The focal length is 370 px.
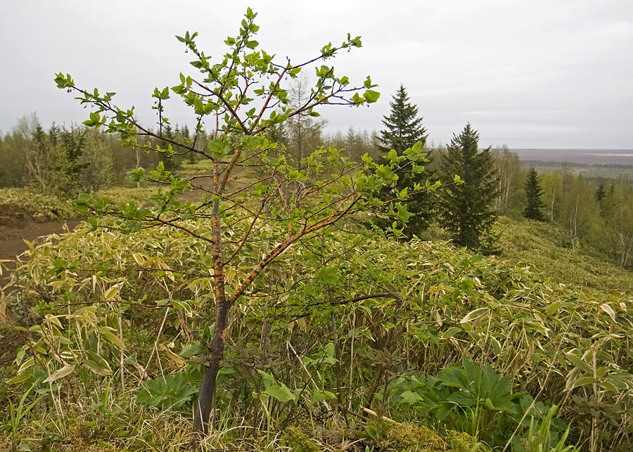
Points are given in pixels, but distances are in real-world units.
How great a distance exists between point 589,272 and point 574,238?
30.2 feet

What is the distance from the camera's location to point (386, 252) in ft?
9.30

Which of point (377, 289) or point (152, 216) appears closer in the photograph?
point (152, 216)

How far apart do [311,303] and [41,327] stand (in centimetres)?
131

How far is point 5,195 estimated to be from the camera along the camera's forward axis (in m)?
11.0

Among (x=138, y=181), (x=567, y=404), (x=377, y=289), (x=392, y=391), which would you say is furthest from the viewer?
(x=377, y=289)

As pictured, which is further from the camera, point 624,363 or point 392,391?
point 624,363

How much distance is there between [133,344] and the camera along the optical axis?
7.64 ft

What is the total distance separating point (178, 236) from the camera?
3.50m

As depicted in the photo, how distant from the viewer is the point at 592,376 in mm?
1493

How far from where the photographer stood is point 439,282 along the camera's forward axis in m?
2.22

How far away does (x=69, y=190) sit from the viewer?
13266 millimetres

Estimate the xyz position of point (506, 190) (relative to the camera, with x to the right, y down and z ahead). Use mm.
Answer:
(15441, -2922, 29750)

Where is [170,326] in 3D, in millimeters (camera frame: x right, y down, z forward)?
(-1110, 765, 2777)

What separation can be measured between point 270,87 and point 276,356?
3.64 feet

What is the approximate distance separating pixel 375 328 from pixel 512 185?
116ft

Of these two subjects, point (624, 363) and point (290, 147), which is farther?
point (290, 147)

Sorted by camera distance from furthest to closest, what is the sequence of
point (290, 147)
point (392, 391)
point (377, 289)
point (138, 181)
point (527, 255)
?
point (527, 255) → point (290, 147) → point (377, 289) → point (392, 391) → point (138, 181)

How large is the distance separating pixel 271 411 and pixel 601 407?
1.23 metres

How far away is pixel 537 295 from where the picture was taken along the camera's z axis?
2484mm

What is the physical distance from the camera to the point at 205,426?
1.39m

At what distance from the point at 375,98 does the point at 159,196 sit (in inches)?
29.8

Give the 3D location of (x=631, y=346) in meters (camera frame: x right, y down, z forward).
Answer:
(1.75, 0.67, 2.02)
